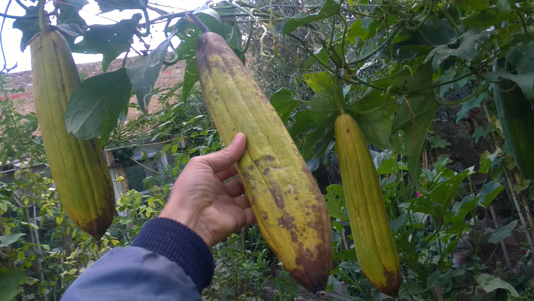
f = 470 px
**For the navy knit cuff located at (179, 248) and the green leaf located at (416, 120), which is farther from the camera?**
the green leaf

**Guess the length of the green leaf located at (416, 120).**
about 16.9 cm

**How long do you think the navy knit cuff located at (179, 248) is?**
about 8.8 cm

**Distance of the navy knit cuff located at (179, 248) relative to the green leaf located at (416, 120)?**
about 35.7 cm

